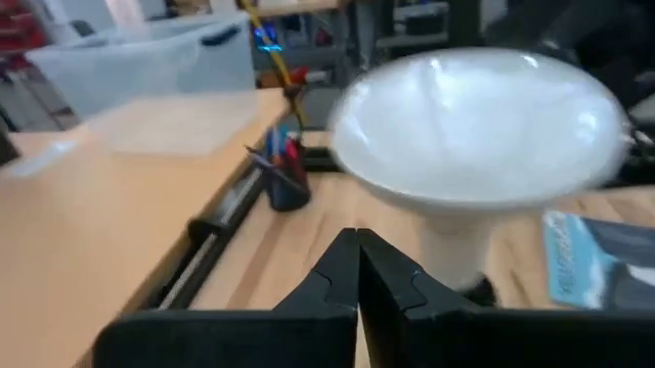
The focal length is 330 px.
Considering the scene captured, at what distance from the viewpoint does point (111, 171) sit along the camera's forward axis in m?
0.797

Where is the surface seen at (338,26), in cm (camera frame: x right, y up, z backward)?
(6.1, 122.2, -249.9)

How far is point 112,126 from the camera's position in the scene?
81.9 cm

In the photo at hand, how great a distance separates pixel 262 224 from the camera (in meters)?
0.577

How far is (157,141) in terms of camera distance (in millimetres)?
804

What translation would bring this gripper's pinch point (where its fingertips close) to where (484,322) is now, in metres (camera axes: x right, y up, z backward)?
(0.007, 0.004, 0.074)

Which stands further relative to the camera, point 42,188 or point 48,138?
point 48,138

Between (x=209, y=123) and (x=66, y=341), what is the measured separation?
51.1 centimetres

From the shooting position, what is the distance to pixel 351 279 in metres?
0.070

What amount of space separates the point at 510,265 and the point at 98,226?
27.35 inches

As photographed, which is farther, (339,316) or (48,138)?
(48,138)

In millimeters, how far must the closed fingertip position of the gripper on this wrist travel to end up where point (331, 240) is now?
418

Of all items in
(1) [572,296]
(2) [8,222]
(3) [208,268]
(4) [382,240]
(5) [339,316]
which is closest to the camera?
(5) [339,316]

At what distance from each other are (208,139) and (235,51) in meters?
0.219

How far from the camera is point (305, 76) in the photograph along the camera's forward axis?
2625 mm

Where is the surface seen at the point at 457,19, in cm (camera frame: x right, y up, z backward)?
(19.8, 25.9, -50.9)

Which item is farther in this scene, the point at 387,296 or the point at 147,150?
the point at 147,150

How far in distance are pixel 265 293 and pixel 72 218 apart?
0.474m

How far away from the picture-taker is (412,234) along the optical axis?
1.669 feet

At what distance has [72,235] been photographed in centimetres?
60.2

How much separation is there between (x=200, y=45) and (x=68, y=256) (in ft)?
1.505

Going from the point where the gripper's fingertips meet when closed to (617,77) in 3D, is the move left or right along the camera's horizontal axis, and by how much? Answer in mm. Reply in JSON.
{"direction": "right", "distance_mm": 166}

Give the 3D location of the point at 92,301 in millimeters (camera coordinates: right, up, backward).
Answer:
(-338, -162, -467)

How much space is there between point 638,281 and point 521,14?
369mm

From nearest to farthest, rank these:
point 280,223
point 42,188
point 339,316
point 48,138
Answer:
1. point 339,316
2. point 280,223
3. point 42,188
4. point 48,138

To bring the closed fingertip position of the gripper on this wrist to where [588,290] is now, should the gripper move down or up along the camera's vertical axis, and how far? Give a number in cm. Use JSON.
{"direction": "down", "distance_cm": 10.2}

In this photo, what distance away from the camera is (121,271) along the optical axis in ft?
1.664
